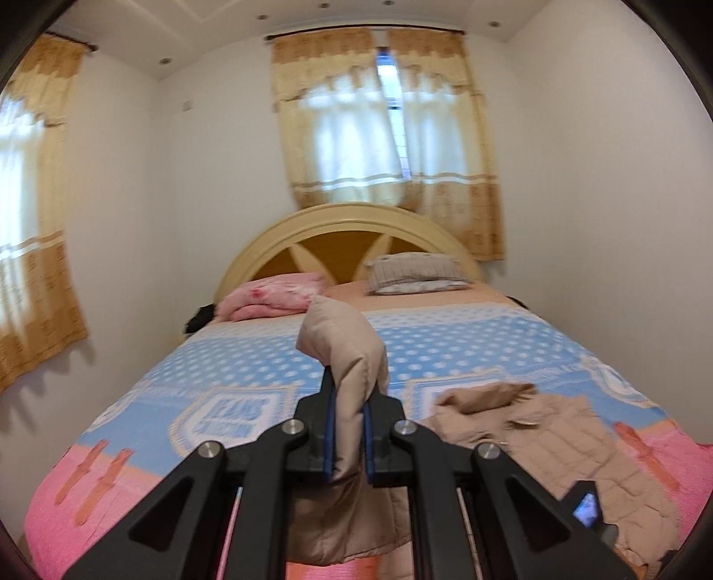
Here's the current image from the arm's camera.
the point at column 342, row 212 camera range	5.3 feet
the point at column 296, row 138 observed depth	4.9 feet
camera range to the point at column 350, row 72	4.3 feet
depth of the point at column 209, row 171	5.2 feet
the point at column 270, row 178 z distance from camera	5.3 feet
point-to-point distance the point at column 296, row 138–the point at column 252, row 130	1.1 feet
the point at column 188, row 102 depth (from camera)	4.5 feet
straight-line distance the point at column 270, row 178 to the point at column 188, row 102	3.4 feet
